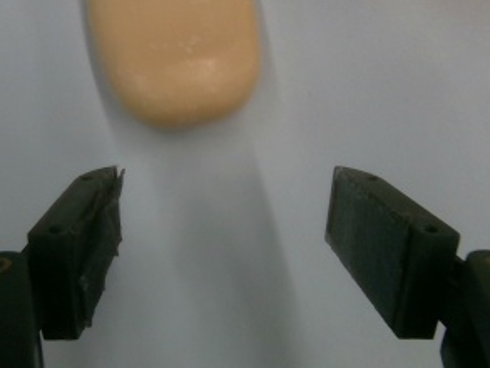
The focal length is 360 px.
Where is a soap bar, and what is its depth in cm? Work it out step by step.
Position in the image: (173, 22)
Edges: (97, 46), (258, 46)
Apparent size = 258 − 97 = 161 px
Actual size ≈ 5.2 cm
Distance = focal length × actual size ÷ apparent size = 360 × 5.2 ÷ 161 = 11.6 cm
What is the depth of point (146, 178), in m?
0.14
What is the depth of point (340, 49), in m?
0.15
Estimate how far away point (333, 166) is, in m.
0.15
